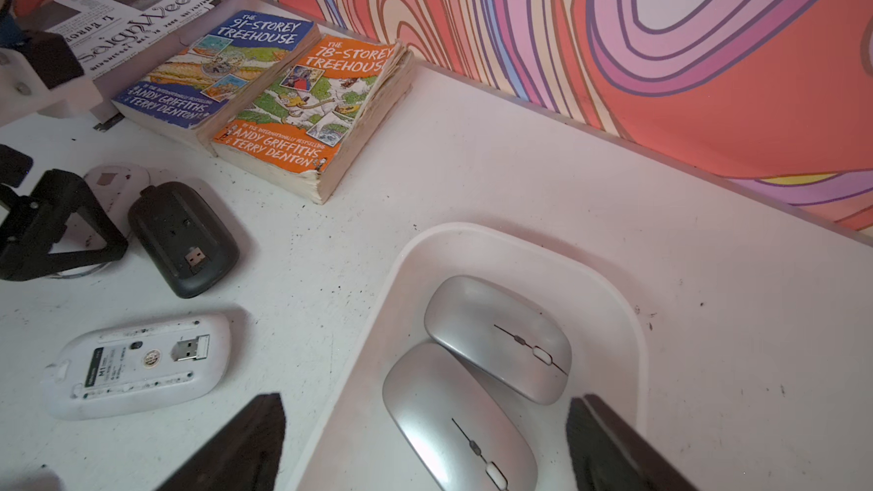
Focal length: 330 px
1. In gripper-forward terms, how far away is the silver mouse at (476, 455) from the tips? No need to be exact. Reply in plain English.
0.06 metres more.
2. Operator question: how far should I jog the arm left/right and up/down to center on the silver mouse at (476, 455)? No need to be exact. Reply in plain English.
It needs 0.02 metres to the right and 0.11 metres down.
